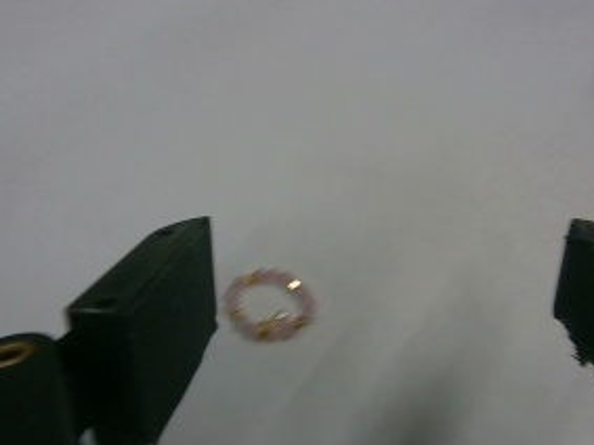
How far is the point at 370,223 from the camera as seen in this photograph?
0.17m

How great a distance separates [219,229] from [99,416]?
0.10 m

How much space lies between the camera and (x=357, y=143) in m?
0.20

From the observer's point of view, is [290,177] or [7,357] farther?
[290,177]

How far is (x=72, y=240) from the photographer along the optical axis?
0.566 feet

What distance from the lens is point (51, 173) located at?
19.3 centimetres

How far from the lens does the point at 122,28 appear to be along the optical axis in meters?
0.26

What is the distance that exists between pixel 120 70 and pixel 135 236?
4.11 inches

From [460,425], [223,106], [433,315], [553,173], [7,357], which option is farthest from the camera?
[223,106]

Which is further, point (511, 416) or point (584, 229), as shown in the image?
point (511, 416)

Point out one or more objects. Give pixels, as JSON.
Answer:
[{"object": "small beaded ring", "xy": [271, 303]}]

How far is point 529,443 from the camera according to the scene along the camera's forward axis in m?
0.12

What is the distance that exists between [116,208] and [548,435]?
0.17m

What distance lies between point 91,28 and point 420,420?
252 mm

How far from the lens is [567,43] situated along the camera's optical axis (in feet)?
0.77

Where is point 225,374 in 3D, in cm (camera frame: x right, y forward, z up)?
(-2.1, 13.9, -4.6)

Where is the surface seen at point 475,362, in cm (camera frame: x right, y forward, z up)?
(5.5, 13.5, -4.3)

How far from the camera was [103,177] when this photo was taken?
190 mm
